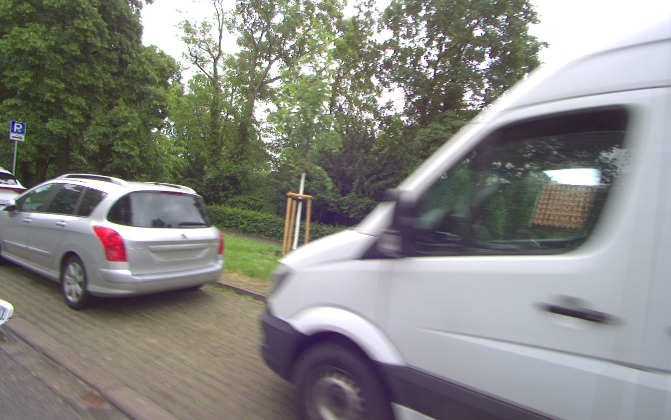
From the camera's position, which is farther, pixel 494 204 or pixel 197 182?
pixel 197 182

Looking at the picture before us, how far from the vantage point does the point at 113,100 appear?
16.5 metres

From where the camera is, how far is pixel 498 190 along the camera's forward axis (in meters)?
1.71

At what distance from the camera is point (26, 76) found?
13.3m

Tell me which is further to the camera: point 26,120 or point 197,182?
point 197,182

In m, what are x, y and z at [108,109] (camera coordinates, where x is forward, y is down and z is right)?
(18.36, -5.63, -12.16)

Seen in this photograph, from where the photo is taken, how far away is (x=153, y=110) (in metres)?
16.8

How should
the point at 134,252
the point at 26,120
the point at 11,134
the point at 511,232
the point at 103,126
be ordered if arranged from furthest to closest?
the point at 103,126 > the point at 26,120 > the point at 11,134 > the point at 134,252 > the point at 511,232

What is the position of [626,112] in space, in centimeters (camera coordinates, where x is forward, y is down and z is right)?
(147, -44, 123)

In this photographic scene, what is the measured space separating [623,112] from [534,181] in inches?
16.5

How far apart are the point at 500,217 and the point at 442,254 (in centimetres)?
34

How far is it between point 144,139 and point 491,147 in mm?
17740

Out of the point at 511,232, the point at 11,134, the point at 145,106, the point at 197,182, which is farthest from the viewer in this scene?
the point at 197,182

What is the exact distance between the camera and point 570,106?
1567mm

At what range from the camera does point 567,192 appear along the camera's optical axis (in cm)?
154

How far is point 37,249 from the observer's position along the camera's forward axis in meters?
4.51

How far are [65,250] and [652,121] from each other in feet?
17.6

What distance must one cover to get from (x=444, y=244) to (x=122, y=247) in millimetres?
3502

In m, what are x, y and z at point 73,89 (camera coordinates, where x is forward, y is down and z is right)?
(14.53, -5.26, -11.08)

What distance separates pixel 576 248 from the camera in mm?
1552

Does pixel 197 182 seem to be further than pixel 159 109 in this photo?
Yes

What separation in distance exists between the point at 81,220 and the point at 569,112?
4826 mm

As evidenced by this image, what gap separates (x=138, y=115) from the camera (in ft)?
53.4
